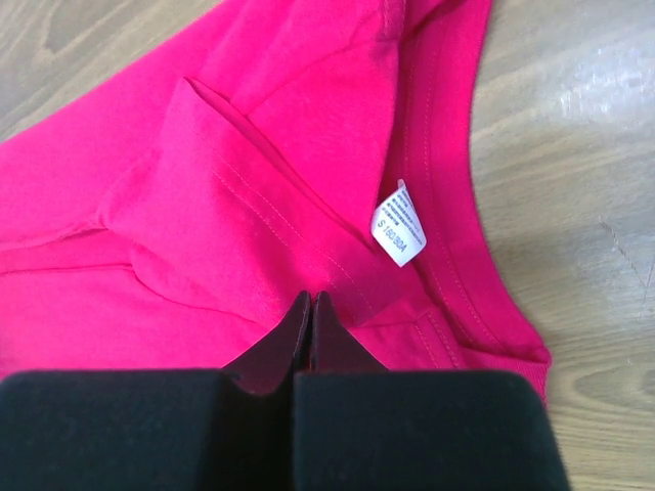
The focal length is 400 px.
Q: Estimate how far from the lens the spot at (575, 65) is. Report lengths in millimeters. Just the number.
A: 144
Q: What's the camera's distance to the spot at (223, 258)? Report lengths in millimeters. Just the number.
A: 190
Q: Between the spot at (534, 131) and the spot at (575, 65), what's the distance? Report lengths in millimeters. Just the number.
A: 25
